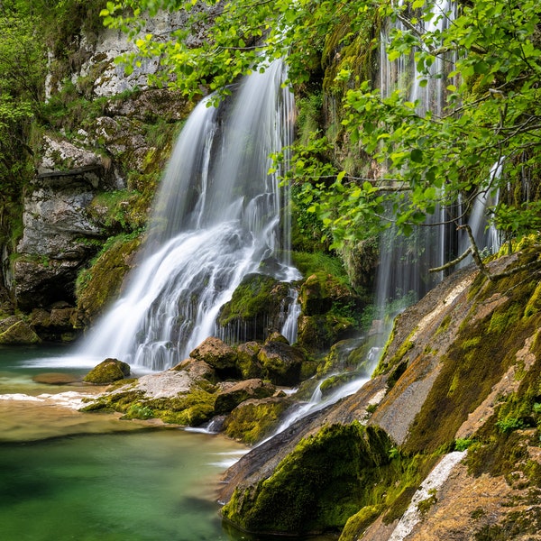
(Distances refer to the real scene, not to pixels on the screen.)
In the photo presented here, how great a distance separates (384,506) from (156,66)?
21948 millimetres

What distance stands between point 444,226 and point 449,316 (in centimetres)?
663

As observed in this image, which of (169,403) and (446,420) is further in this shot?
(169,403)

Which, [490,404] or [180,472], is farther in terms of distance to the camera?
[180,472]

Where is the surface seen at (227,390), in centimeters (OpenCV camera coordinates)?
(-69, 193, 886)

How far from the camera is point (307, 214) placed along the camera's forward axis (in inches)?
609

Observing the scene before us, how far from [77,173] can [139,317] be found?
8581 mm

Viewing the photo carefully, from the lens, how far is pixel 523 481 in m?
2.58

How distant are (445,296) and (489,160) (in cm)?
243

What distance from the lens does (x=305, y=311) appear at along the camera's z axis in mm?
12328

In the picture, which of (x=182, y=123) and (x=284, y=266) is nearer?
(x=284, y=266)

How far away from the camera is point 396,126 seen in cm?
332

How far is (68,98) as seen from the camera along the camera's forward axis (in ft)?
78.1

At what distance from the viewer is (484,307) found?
4.20m

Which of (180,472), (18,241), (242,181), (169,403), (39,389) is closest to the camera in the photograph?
(180,472)

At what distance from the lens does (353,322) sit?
12398 mm

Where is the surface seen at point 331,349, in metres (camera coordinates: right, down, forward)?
(1.20, 1.56, 10.91)

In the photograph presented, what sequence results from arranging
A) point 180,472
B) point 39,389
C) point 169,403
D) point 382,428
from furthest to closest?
point 39,389 → point 169,403 → point 180,472 → point 382,428

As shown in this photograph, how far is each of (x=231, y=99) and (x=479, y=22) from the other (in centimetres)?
1770

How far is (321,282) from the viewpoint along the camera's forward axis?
41.7 feet

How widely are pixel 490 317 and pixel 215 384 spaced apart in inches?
278

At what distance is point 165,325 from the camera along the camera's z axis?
47.8 ft

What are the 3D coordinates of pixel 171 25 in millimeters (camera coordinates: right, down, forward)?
(-4167, -10332, 23344)
